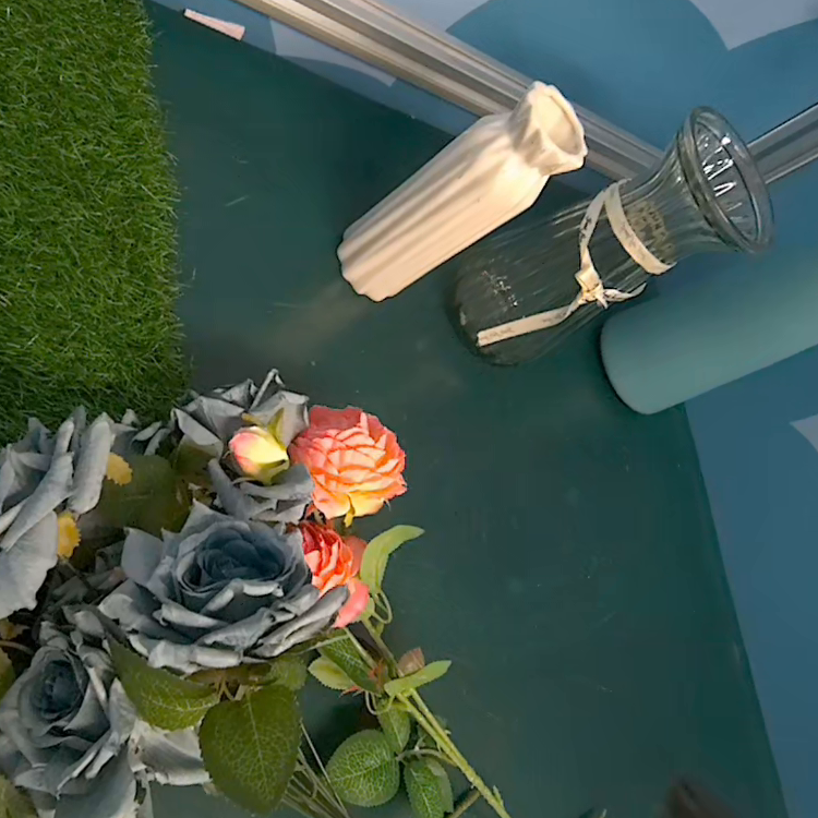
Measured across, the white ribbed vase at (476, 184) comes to 5.6 centimeters.
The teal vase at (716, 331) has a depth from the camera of 62.3 centimeters.
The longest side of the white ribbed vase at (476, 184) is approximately 17.8 centimeters.
